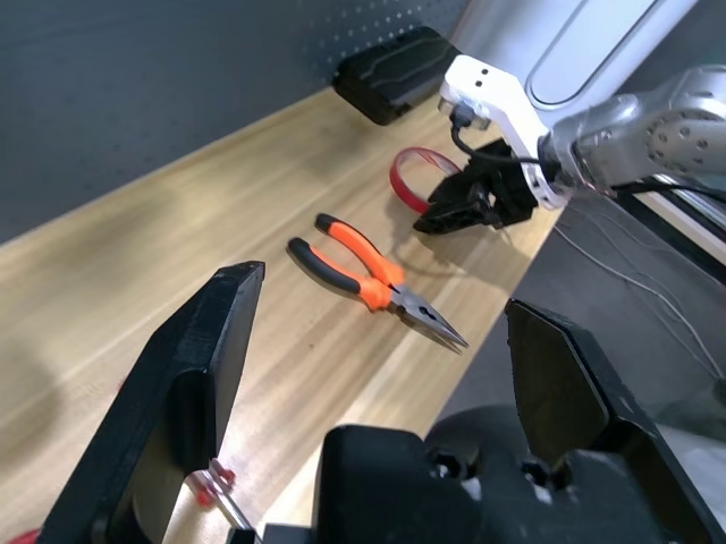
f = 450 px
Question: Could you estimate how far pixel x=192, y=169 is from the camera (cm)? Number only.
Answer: 39.3

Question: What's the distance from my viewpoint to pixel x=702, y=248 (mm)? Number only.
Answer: 1550

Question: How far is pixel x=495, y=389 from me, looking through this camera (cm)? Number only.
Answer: 102.2

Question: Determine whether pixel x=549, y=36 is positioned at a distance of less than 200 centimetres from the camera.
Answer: yes

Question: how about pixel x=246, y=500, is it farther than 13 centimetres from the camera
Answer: yes

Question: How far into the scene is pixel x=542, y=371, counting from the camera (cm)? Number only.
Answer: 10.5

